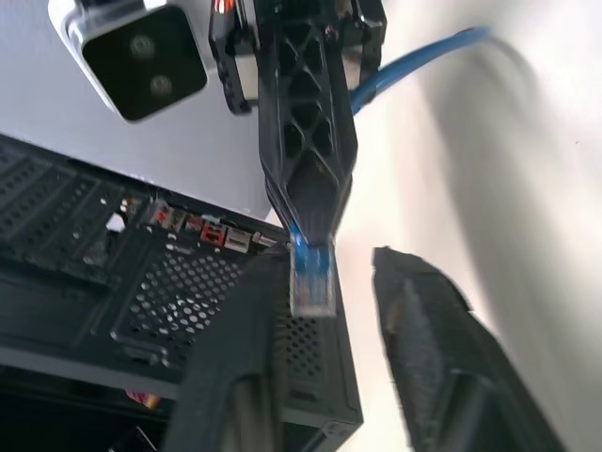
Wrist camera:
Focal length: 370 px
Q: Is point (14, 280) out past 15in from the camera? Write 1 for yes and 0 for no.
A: 0
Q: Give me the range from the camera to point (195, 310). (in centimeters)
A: That's 24.8cm.
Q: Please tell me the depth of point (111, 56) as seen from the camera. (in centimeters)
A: 13.0cm, roughly.
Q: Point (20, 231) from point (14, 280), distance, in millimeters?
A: It's about 44mm.
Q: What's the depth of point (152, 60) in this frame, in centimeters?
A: Maybe 13.9cm.
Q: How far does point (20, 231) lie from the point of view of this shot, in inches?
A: Its depth is about 9.6in.
